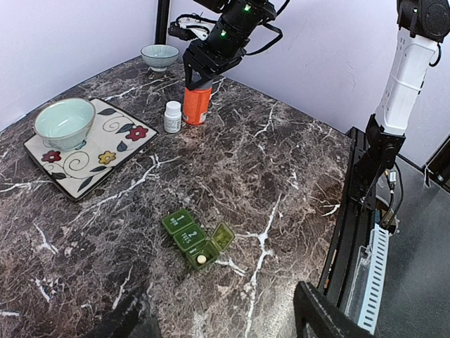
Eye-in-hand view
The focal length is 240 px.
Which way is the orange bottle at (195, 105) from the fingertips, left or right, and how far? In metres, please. 0.051 metres to the left.
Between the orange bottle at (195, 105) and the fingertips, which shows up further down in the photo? The fingertips.
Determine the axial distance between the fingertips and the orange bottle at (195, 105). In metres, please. 0.417 metres.
